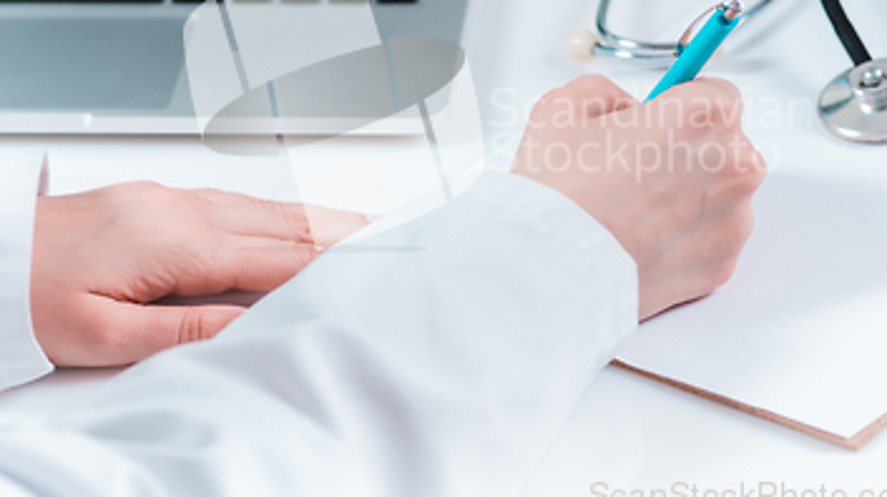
I'm wondering how far the stethoscope chest piece seen at (880, 99) is from the blue pen seen at (702, 46).
a. 0.17 m
b. 0.05 m
c. 0.09 m
c. 0.09 m
